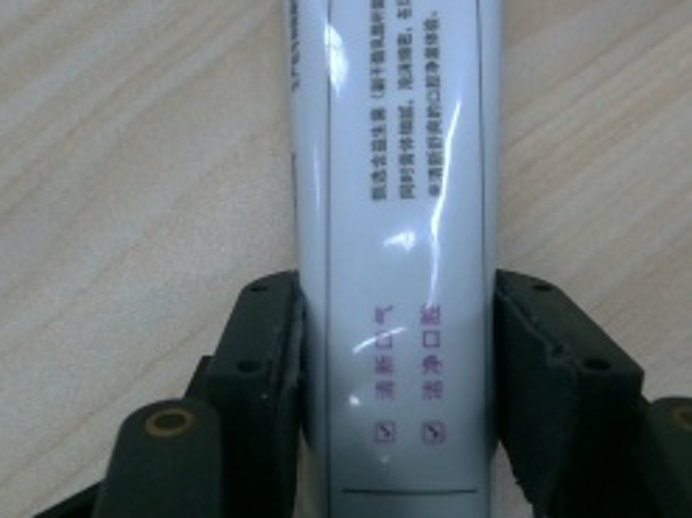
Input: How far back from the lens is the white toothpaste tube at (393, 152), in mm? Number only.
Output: 80
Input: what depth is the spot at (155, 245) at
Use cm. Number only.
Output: 11.3
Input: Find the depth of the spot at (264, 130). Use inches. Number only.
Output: 4.6
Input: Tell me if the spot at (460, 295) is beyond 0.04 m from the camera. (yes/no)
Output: yes
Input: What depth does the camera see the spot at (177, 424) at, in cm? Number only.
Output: 6.6
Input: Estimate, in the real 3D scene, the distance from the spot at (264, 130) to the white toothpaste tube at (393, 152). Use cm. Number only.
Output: 4.3
